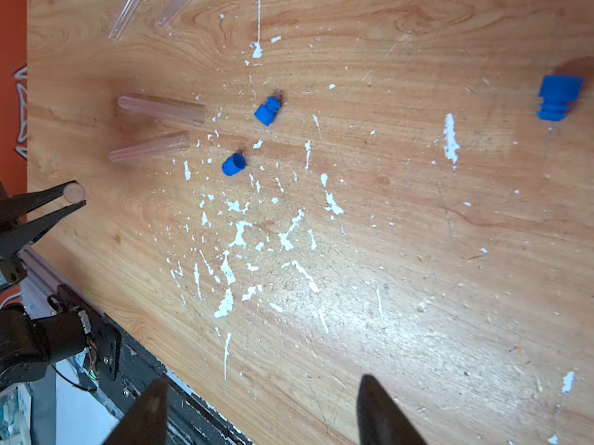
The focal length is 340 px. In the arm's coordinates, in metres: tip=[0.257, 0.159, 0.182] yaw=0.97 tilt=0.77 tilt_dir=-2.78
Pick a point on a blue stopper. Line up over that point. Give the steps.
Blue stopper: at (235, 163)
Spot straight below the gripper: (424, 272)
Gap right in the image ≈ -0.160 m
Gap up in the image ≈ 0.071 m
Image right, in the arm's axes = (cos(yaw), sin(yaw)) = (cos(0.97), sin(0.97)) = (0.565, 0.825)
Image up, in the arm's axes = (-sin(yaw), cos(yaw)) = (-0.825, 0.565)
Move = gap right * image right + gap up * image up = -0.160 * (0.565, 0.825) + 0.071 * (-0.825, 0.565) = (-0.149, -0.092) m
Target = tip + move = (0.257, 0.159) + (-0.149, -0.092) = (0.108, 0.067) m
Distance to move = sqrt((-0.149)^2 + (-0.092)^2) = 0.175 m
Already lined up (within 0.02 m)? 0.175 >= 0.02, so no
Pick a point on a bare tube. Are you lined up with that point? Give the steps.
Bare tube: at (161, 109)
Spot straight below the gripper: (424, 272)
Gap right in the image ≈ -0.271 m
Gap up in the image ≈ 0.130 m
Image right, in the arm's axes = (cos(yaw), sin(yaw)) = (cos(0.97), sin(0.97)) = (0.565, 0.825)
Image up, in the arm's axes = (-sin(yaw), cos(yaw)) = (-0.825, 0.565)
Move = gap right * image right + gap up * image up = -0.271 * (0.565, 0.825) + 0.130 * (-0.825, 0.565) = (-0.260, -0.150) m
Target = tip + move = (0.257, 0.159) + (-0.260, -0.150) = (-0.003, 0.009) m
Distance to move = sqrt((-0.260)^2 + (-0.150)^2) = 0.300 m
Lined up (within 0.02 m)? 0.300 >= 0.02, so no
